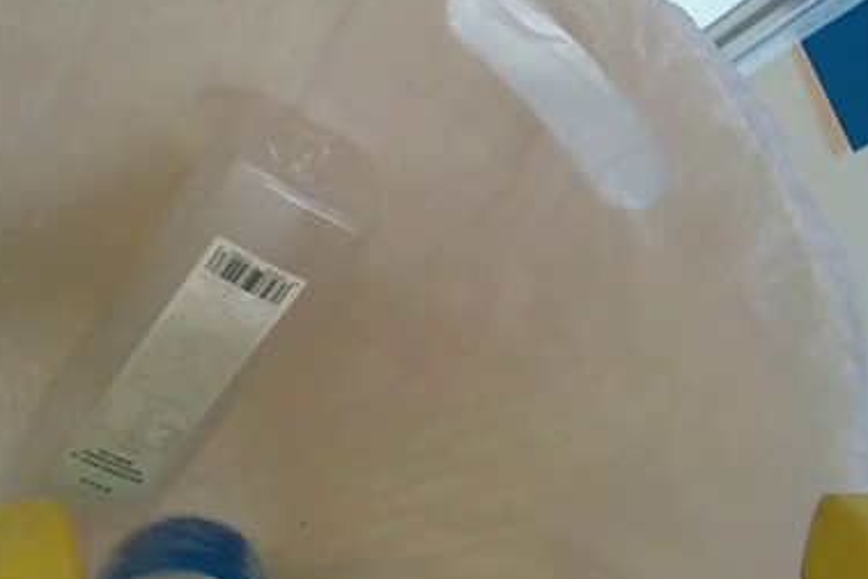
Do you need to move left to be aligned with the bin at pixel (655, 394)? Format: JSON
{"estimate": false}
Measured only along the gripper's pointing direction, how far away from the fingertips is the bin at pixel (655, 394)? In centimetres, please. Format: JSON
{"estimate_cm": 14.6}
